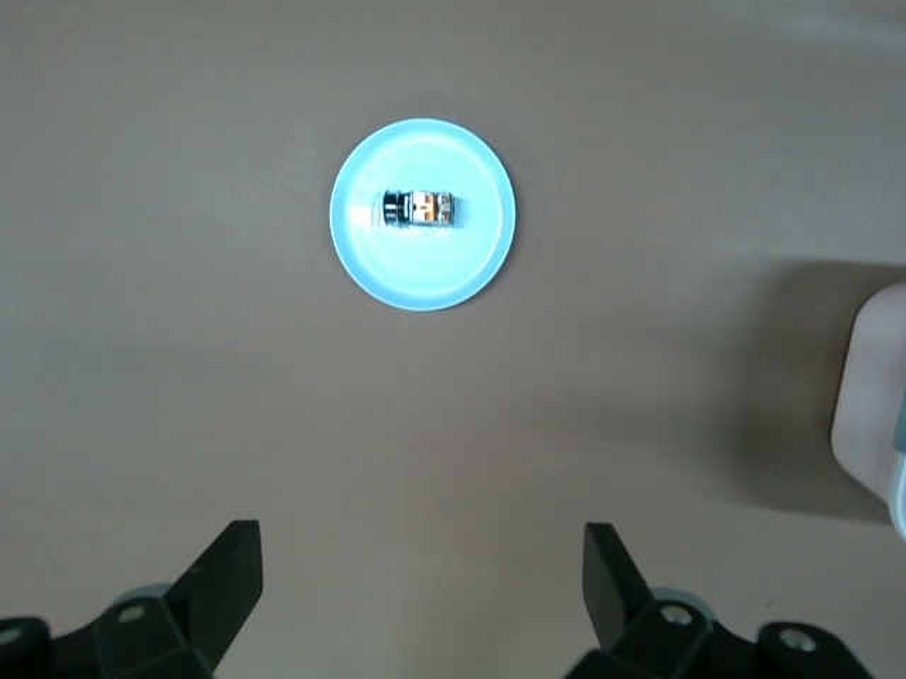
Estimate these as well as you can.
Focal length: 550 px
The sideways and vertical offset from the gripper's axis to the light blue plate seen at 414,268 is 3.5 cm to the left and 10.6 cm up.
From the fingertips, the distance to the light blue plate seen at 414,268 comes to 42.3 cm.
